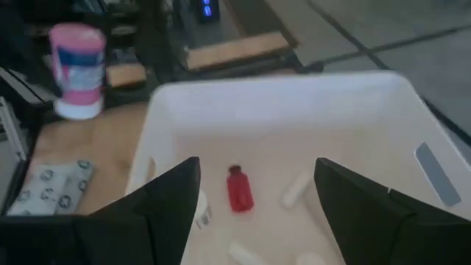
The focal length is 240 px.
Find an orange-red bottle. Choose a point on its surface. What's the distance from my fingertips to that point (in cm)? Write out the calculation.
Where the fingertips would meet: at (257, 170), depth ≈ 10.9 cm
Orange-red bottle: at (241, 199), depth ≈ 44.4 cm
Forward = object depth − fingertip depth = 44.4 − 10.9 = 33.5 cm
Right of the fingertips ≈ 0.1 cm
Down from the fingertips ≈ 11.2 cm
Distance = √(forward² + right² + down²) = √(33.5² + 0.1² + 11.2²) = 35.3 cm
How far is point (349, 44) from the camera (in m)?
2.076
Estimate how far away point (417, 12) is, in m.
2.324
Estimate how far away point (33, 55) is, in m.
0.222
